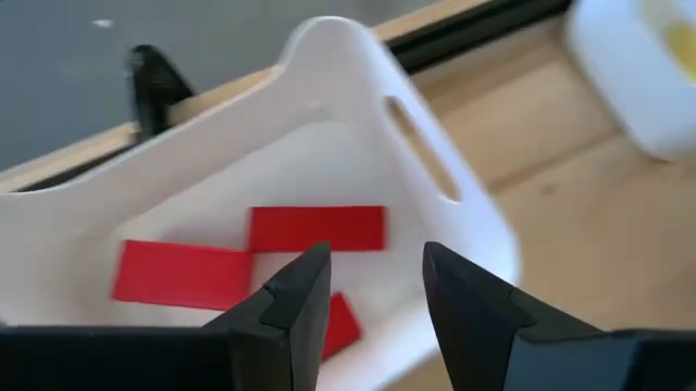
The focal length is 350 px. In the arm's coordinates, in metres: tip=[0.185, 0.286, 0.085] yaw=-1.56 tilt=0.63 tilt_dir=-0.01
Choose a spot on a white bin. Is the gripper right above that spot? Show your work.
White bin: at (300, 144)
Spot straight below the gripper: (366, 278)
Error right in the image ≈ -0.040 m
Error up in the image ≈ 0.080 m
Image right, in the arm's axes = (cos(yaw), sin(yaw)) = (cos(-1.56), sin(-1.56)) = (0.011, -1.000)
Image up, in the arm's axes = (-sin(yaw), cos(yaw)) = (1.000, 0.011)
Move = error right × image right + error up × image up = -0.040 × (0.011, -1.000) + 0.080 × (1.000, 0.011) = (0.080, 0.041) m
Goal = tip + move = (0.185, 0.286) + (0.080, 0.041) = (0.265, 0.327) m
Length of the move = √(0.080² + 0.041²) = 0.090 m
Lined up (within 0.02 m)? 0.090 ≥ 0.02, so no
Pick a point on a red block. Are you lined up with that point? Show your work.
Red block: at (172, 275)
Spot straight below the gripper: (366, 278)
Error right in the image ≈ -0.095 m
Error up in the image ≈ -0.001 m
Image right, in the arm's axes = (cos(yaw), sin(yaw)) = (cos(-1.56), sin(-1.56)) = (0.011, -1.000)
Image up, in the arm's axes = (-sin(yaw), cos(yaw)) = (1.000, 0.011)
Move = error right × image right + error up × image up = -0.095 × (0.011, -1.000) + (-0.001) × (1.000, 0.011) = (-0.002, 0.095) m
Goal = tip + move = (0.185, 0.286) + (-0.002, 0.095) = (0.183, 0.381) m
Length of the move = √((-0.002)² + 0.095²) = 0.095 m
Lined up (within 0.02 m)? 0.095 ≥ 0.02, so no
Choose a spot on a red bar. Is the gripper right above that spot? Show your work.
Red bar: at (344, 332)
Spot straight below the gripper: (366, 278)
Error right in the image ≈ -0.013 m
Error up in the image ≈ -0.029 m
Image right, in the arm's axes = (cos(yaw), sin(yaw)) = (cos(-1.56), sin(-1.56)) = (0.011, -1.000)
Image up, in the arm's axes = (-sin(yaw), cos(yaw)) = (1.000, 0.011)
Move = error right × image right + error up × image up = -0.013 × (0.011, -1.000) + (-0.029) × (1.000, 0.011) = (-0.029, 0.013) m
Goal = tip + move = (0.185, 0.286) + (-0.029, 0.013) = (0.156, 0.299) m
Length of the move = √((-0.029)² + 0.013²) = 0.032 m
Lined up (within 0.02 m)? 0.032 ≥ 0.02, so no
